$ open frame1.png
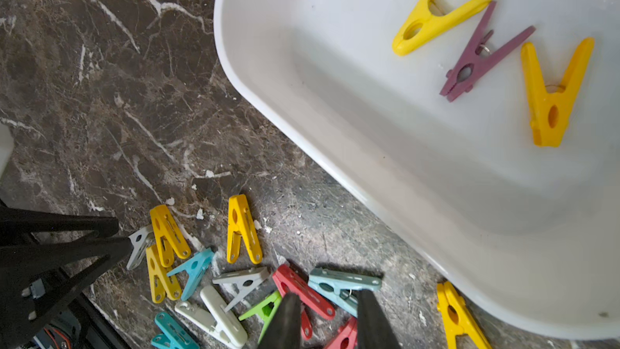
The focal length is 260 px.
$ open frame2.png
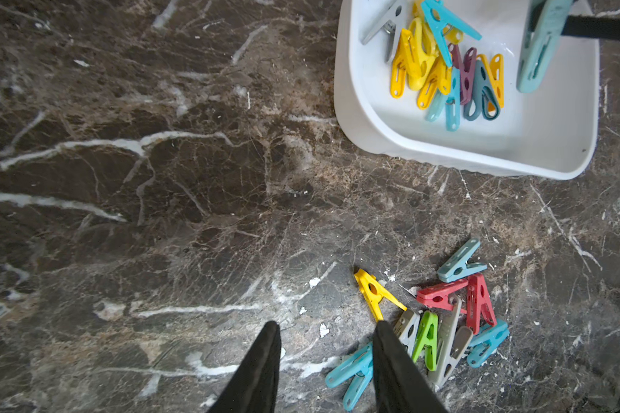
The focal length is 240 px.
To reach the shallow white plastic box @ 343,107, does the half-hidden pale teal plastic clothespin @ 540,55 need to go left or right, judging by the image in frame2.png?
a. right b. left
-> b
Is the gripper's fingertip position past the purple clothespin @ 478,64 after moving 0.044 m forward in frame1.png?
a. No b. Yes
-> a
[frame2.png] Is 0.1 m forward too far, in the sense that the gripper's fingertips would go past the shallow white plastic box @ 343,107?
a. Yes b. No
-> b
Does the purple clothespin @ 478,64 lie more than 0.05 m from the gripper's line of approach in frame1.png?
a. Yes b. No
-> a
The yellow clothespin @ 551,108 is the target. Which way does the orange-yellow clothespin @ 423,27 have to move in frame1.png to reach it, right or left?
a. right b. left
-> a
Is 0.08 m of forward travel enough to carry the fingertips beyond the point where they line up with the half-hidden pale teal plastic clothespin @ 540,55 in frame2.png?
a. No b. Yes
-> a
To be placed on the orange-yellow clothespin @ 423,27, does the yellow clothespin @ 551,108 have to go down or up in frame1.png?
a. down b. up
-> b
